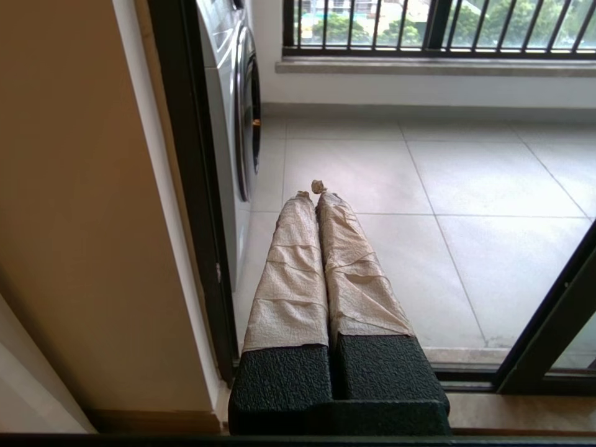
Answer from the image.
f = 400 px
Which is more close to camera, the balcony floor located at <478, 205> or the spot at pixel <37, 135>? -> the spot at pixel <37, 135>
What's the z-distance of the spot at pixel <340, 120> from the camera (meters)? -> 2.16 metres
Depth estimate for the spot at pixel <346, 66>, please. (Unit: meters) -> 2.01 metres
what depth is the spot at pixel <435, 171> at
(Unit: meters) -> 1.82 metres
